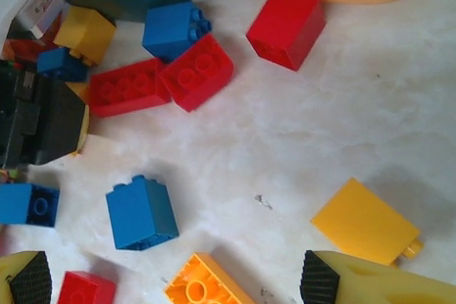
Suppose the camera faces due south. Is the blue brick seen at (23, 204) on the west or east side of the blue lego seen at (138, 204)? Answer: East
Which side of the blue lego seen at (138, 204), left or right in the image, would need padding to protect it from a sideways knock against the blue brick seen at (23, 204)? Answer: Left
